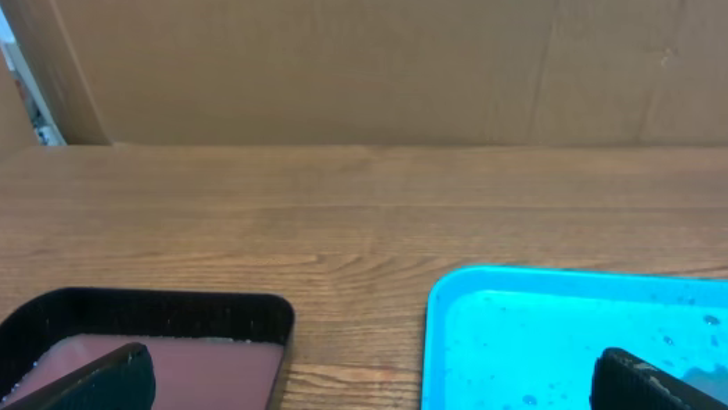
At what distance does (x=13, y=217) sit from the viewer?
1.598ft

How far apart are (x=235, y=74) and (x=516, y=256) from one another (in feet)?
1.391

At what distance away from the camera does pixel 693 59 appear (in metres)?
0.518

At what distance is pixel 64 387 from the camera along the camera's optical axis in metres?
0.073

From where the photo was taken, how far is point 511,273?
347 millimetres

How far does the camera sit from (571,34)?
517 millimetres

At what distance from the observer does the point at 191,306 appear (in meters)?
0.306

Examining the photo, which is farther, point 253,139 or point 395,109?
point 253,139

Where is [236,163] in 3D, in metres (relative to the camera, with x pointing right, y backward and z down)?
(-0.162, -0.582, -0.053)

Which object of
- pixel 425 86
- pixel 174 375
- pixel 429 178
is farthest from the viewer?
pixel 425 86

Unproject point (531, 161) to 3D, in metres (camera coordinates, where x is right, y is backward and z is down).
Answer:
(0.207, -0.553, -0.053)

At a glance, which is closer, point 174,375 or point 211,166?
point 174,375

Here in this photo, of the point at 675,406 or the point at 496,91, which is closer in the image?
the point at 675,406

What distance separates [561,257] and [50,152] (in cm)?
67.8

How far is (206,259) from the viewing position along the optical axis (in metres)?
0.407

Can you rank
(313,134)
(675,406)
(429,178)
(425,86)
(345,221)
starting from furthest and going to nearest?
1. (313,134)
2. (425,86)
3. (429,178)
4. (345,221)
5. (675,406)

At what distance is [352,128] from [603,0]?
13.03 inches

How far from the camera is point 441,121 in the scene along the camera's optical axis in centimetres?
59.3

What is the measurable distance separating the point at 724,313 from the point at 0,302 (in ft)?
1.828

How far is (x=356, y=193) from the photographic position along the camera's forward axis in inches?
19.66

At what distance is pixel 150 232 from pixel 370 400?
291 mm

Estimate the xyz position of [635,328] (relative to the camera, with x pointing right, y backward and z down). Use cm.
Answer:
(19.0, -30.9, 8.7)

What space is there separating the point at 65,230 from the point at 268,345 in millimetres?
290
